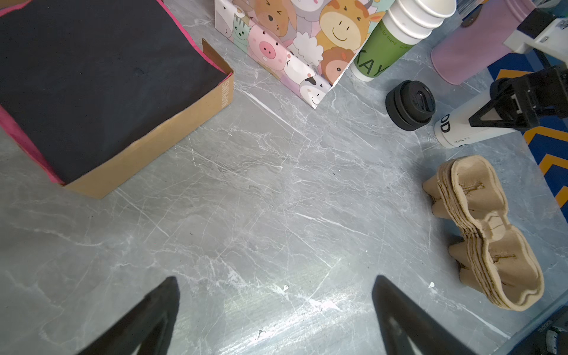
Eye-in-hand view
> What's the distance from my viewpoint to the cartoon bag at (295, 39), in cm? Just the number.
26.4
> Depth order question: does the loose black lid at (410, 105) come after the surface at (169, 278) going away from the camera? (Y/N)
Y
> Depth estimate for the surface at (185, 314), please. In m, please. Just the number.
0.222
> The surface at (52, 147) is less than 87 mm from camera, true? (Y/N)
N
